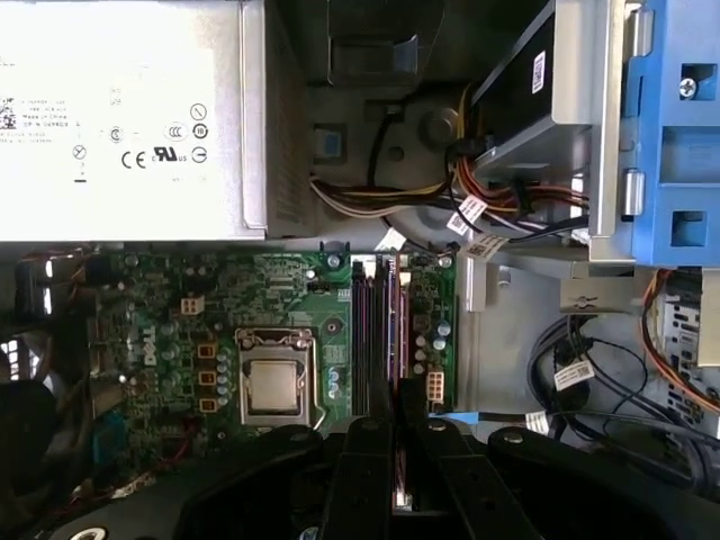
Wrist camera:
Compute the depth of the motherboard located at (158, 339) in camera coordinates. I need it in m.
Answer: 0.295 metres
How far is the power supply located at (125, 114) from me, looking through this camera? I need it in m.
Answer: 0.142 metres
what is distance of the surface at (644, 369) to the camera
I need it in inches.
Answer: 11.9 inches
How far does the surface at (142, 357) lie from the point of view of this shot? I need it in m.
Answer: 0.296 metres
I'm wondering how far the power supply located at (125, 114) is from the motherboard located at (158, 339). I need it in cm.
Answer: 18.9 centimetres
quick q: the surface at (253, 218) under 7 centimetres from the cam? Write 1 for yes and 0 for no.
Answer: 0
